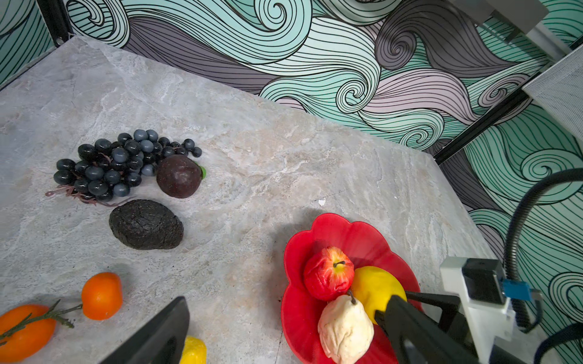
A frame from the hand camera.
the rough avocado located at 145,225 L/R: left
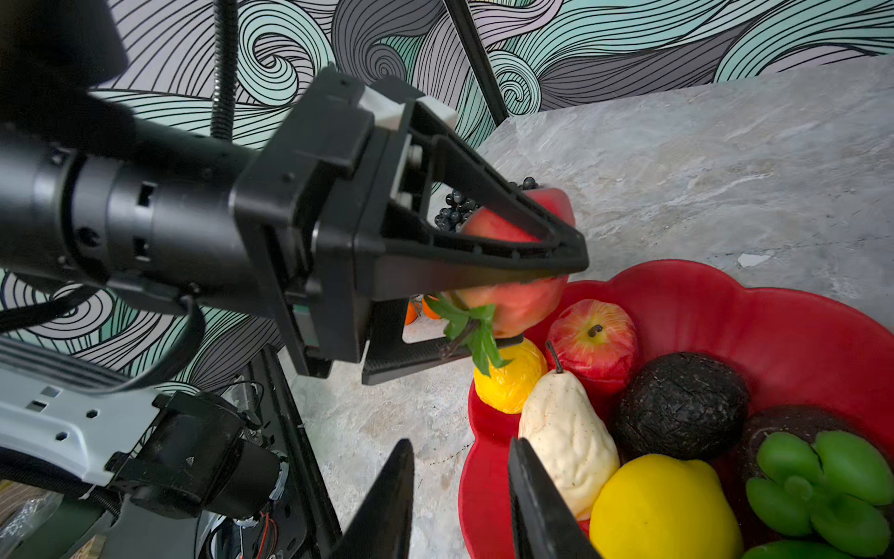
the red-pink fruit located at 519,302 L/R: right
